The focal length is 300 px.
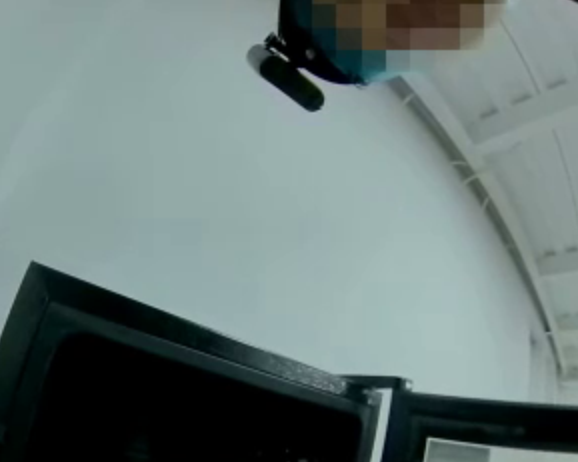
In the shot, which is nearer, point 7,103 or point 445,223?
point 7,103

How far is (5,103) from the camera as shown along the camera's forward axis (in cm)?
43.2

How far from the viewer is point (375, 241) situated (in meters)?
1.162

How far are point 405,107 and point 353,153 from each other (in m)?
0.869

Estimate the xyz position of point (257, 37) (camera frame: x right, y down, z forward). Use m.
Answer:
(-0.082, -0.708, 1.070)

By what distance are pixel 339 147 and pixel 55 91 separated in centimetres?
92.3

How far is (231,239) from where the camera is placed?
0.710 m

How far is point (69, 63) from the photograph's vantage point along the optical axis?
55.8cm

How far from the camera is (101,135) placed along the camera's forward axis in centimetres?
56.2

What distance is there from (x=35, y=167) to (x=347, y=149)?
1034mm

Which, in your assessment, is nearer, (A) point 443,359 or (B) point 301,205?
(B) point 301,205

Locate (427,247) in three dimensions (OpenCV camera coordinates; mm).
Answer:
(670, 57, 1496)

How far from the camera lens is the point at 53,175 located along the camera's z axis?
46.9cm

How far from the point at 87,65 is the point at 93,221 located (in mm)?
396

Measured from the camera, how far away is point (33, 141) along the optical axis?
1.507ft

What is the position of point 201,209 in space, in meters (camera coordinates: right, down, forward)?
(-0.196, -0.055, 0.677)

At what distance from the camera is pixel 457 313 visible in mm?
1615

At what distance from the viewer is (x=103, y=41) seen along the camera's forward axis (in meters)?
0.638

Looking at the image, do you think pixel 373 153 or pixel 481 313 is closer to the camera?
pixel 373 153

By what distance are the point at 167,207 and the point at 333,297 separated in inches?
21.60

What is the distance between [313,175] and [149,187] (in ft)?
1.804

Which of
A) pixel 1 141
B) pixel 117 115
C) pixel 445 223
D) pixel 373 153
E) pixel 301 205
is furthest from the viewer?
pixel 445 223

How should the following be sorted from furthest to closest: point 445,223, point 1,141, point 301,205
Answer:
point 445,223 > point 301,205 > point 1,141
